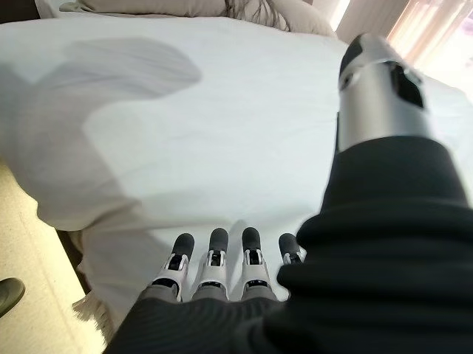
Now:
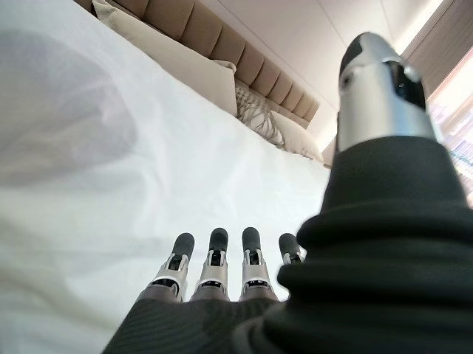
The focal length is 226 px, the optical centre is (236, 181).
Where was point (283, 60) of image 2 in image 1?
out of view
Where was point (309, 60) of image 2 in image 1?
out of view
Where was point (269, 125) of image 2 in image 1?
[267, 9]
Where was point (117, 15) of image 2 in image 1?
out of view
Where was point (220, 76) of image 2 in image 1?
out of view
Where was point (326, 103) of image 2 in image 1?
out of view
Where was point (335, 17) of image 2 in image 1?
out of view
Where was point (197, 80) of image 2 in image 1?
out of view
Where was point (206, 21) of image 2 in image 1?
out of view
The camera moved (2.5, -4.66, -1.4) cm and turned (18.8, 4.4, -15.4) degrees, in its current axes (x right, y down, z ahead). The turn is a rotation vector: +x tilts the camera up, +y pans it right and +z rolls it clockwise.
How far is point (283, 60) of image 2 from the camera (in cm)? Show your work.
Same point in image 1: out of view, so can't triangulate
Depth by eye ≈ 164.5 cm
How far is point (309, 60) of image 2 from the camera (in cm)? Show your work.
Same point in image 1: out of view, so can't triangulate
Depth by eye ≈ 177.1 cm
